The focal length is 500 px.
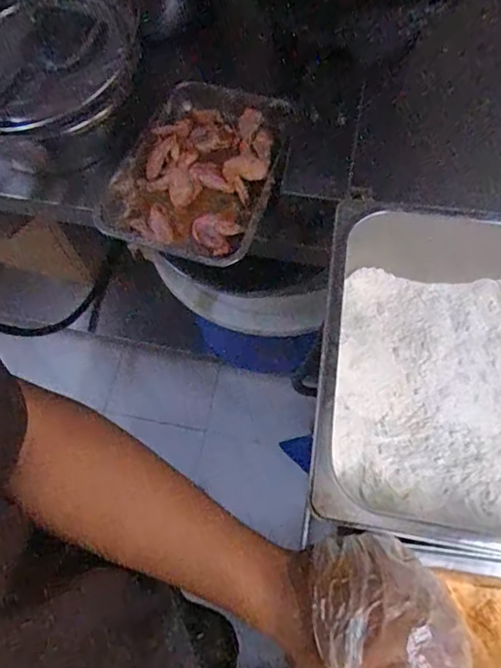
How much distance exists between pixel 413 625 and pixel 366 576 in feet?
0.13

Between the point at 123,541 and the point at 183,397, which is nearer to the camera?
the point at 123,541

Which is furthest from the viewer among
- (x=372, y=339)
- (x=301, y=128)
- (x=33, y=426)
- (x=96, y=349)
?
(x=96, y=349)

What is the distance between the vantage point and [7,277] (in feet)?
4.21

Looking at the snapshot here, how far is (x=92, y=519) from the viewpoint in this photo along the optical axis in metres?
0.38

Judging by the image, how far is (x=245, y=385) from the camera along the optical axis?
1.40 m

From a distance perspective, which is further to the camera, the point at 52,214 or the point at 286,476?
the point at 286,476

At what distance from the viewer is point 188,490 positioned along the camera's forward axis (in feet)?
1.35

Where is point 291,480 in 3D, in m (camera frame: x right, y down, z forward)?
(0.109, 0.395, 1.404)

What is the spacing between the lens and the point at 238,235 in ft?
2.12

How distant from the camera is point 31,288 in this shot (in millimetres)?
1313

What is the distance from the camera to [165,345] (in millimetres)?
1381

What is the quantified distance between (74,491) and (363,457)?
285 millimetres

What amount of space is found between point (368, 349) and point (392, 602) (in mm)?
274

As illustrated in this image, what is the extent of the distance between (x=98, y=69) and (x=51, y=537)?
631 mm

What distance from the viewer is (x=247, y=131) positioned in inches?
28.55

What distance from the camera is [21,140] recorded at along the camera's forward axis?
0.62 m

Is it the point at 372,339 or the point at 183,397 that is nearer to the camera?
the point at 372,339

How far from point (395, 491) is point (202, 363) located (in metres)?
0.92

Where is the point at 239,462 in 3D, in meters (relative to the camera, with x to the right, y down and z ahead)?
(-0.034, 0.358, 1.439)

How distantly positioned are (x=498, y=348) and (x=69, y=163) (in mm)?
621

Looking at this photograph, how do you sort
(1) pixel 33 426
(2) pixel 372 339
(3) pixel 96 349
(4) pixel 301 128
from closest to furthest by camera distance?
(1) pixel 33 426
(2) pixel 372 339
(4) pixel 301 128
(3) pixel 96 349

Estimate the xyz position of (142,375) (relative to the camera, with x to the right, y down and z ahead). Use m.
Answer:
(-0.306, 0.115, 1.413)
